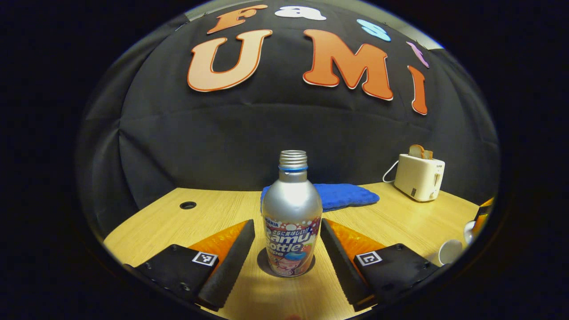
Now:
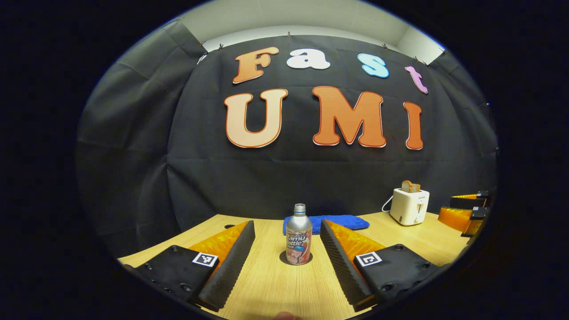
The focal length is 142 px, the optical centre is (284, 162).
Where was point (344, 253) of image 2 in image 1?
on the gripper
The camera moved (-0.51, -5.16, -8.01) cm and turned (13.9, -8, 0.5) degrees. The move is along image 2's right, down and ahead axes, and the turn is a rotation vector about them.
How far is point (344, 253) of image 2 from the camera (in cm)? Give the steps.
Match in image 1: it moves with the camera, so can't triangulate
Estimated depth ≈ 7.6 cm
